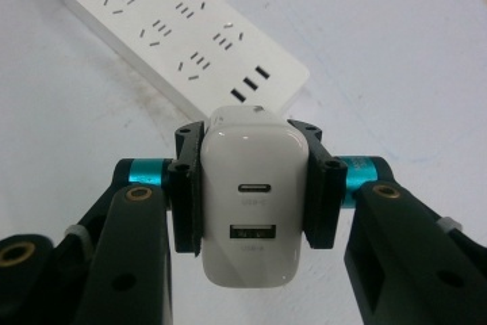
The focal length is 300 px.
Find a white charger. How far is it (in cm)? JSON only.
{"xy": [254, 153], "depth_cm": 8.8}
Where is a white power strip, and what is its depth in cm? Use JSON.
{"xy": [203, 54], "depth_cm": 22.7}
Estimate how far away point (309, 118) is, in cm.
25.1
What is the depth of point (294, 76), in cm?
22.7
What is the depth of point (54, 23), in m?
0.259
